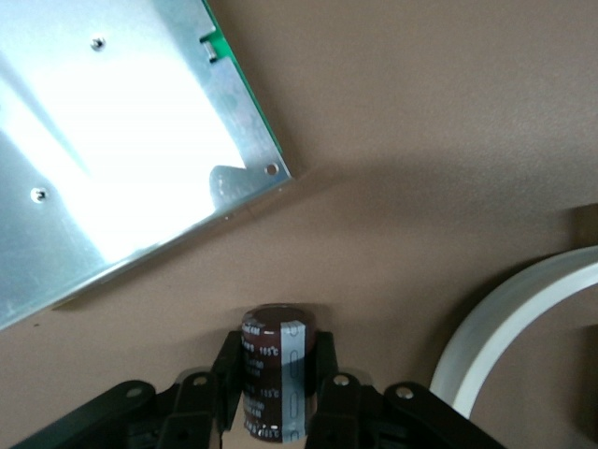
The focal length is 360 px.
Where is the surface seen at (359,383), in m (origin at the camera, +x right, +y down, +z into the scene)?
(0.019, 0.051, 0.118)

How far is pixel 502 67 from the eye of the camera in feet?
0.494

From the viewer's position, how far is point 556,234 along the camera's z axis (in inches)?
6.14

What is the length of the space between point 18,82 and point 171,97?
0.051 metres

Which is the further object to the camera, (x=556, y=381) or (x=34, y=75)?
(x=556, y=381)

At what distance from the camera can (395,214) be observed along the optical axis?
0.157m

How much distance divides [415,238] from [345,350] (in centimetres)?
5.9

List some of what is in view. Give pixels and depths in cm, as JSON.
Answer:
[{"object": "electrolytic capacitor", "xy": [275, 369], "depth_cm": 13.8}]

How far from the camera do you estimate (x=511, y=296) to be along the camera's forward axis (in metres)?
0.145

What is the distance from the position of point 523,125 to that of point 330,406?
0.137m

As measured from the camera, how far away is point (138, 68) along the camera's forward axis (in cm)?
11.7

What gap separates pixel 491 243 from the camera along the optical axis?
0.516ft

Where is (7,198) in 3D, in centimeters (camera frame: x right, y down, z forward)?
(-10.0, -1.0, 12.2)

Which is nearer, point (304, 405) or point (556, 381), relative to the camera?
point (304, 405)

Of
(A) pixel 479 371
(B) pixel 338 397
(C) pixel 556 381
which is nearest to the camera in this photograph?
(B) pixel 338 397

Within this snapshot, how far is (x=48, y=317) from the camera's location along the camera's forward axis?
0.167 meters

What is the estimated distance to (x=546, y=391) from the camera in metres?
0.163

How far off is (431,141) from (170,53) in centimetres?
10.7
